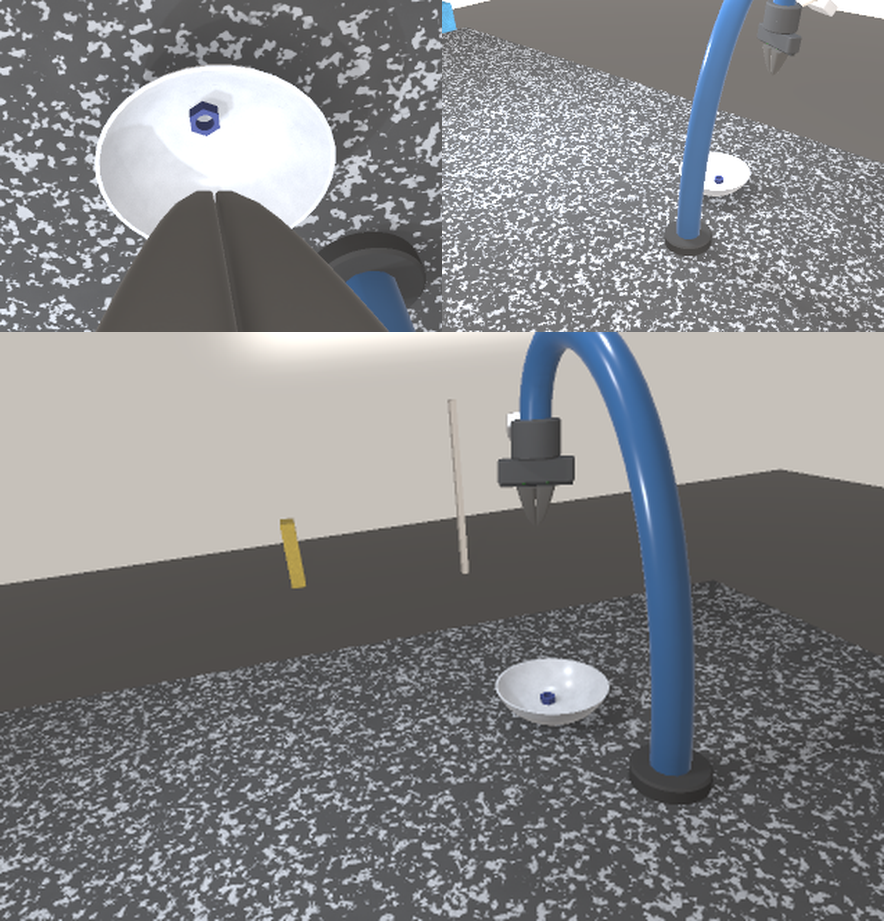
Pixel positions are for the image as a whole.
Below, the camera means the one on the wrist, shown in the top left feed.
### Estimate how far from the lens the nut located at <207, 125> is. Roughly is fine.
The depth is 41 centimetres.

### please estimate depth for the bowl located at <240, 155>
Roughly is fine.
Roughly 44 centimetres.

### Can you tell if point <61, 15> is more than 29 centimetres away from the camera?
Yes.

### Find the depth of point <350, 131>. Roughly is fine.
Roughly 44 centimetres from the viewpoint.

